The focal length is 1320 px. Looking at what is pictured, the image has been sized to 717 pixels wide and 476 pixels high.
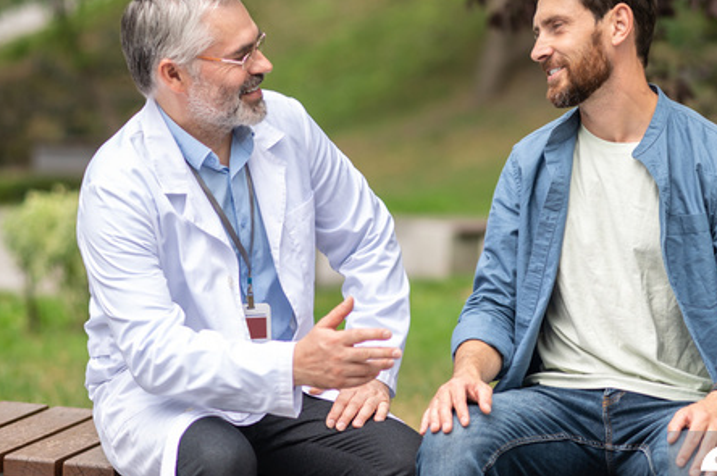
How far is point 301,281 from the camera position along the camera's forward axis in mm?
3454

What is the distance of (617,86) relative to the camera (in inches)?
129

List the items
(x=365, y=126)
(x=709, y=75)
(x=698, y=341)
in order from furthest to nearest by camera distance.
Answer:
(x=365, y=126), (x=709, y=75), (x=698, y=341)

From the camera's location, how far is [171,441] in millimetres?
3078

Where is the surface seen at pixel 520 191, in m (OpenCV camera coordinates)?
(0.41, -0.12, 3.35)

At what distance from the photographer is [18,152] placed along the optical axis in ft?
86.5

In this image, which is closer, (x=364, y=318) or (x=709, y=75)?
(x=364, y=318)

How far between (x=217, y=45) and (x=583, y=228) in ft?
3.38

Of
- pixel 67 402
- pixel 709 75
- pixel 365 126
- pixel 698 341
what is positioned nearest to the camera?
pixel 698 341

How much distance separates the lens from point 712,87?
1038 cm

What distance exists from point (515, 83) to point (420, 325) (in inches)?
710

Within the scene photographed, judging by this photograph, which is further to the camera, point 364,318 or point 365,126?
point 365,126

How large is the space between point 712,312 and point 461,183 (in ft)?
59.4

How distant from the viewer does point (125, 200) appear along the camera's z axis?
3240 millimetres

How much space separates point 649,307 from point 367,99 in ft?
84.5

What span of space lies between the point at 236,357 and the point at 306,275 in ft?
1.64

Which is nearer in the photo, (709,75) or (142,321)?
(142,321)

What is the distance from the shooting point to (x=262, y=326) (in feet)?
10.9

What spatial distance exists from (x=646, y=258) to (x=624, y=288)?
0.29 feet

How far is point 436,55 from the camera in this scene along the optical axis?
1176 inches

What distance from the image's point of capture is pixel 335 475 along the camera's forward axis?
3.14m

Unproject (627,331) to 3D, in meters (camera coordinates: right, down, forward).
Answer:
(0.65, 0.23, 3.18)

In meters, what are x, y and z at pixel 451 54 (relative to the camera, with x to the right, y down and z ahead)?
(2.11, -4.17, 29.78)
